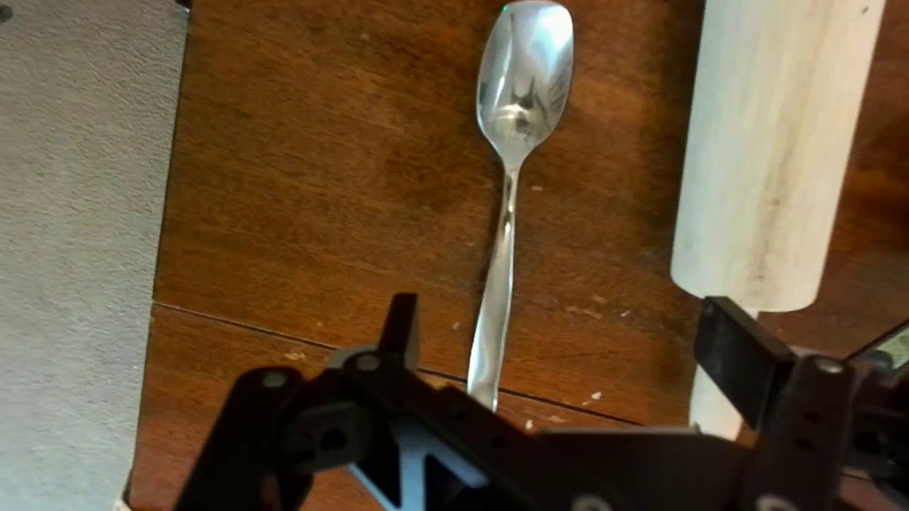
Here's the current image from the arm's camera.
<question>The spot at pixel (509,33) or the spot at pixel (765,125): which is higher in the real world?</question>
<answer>The spot at pixel (765,125).</answer>
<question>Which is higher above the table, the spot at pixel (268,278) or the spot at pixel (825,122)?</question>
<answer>The spot at pixel (825,122).</answer>
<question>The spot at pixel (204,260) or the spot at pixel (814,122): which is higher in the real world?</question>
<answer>The spot at pixel (814,122).</answer>
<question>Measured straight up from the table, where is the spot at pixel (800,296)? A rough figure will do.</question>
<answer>6 cm.</answer>
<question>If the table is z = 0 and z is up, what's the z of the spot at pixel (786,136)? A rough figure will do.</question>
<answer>6 cm.</answer>
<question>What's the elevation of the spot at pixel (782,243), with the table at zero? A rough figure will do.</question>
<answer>6 cm.</answer>
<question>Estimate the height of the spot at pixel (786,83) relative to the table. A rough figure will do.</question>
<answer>5 cm.</answer>
